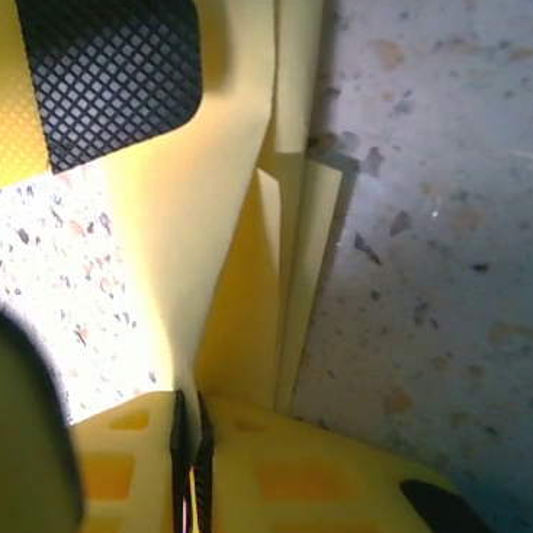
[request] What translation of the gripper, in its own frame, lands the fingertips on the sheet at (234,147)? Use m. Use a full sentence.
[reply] The hand-frame displacement from the fingertips to the sheet at (234,147) is 0.005m right, 0.048m up and 0.002m back.
